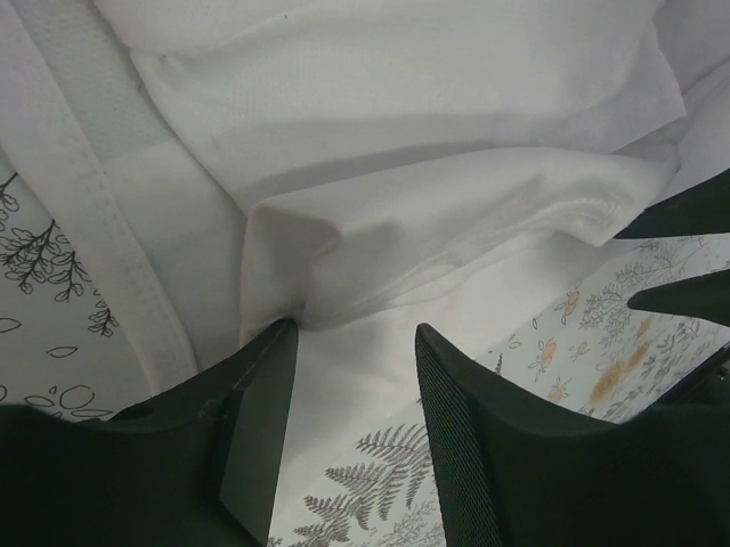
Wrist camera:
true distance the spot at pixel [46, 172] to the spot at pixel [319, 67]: 6.9 centimeters
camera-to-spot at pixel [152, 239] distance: 11.4 centimeters
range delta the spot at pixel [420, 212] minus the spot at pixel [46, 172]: 3.1 centimeters
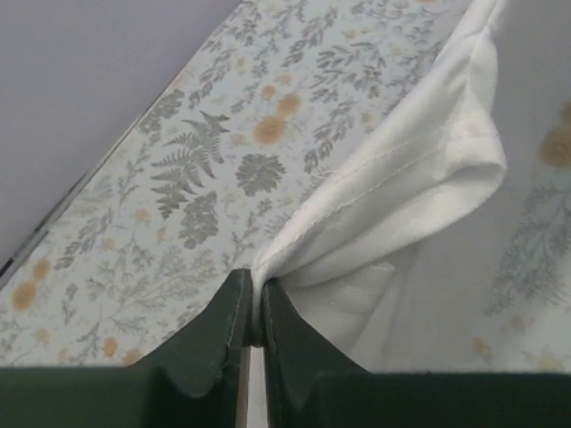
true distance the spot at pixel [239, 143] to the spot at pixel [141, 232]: 16.6 centimeters
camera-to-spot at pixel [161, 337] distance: 54.8 centimeters
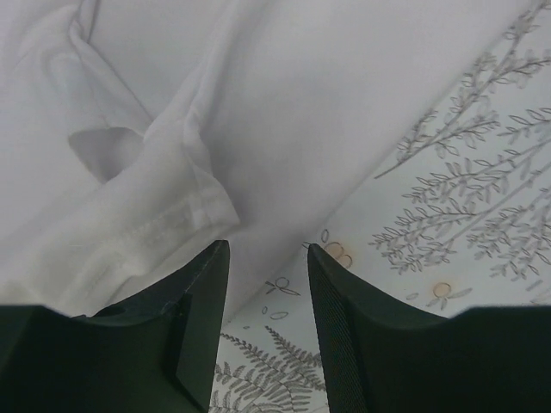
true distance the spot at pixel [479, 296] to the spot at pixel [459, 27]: 12.4 centimeters
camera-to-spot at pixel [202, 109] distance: 14.4 centimeters
